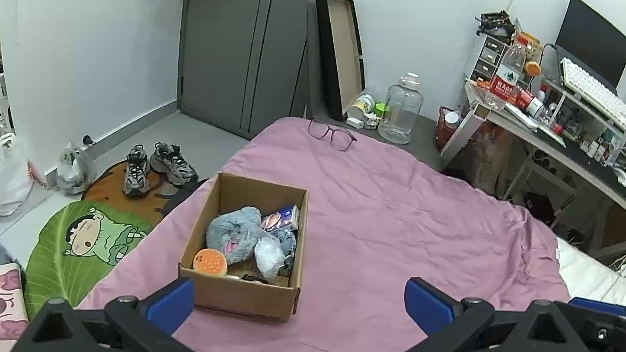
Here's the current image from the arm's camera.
width of the grey plush toy seen at x=233, y=234: 3.4 in
Euclidean distance the cardboard box seen at x=230, y=193 to the grey plush toy seen at x=233, y=234: 3.7 in
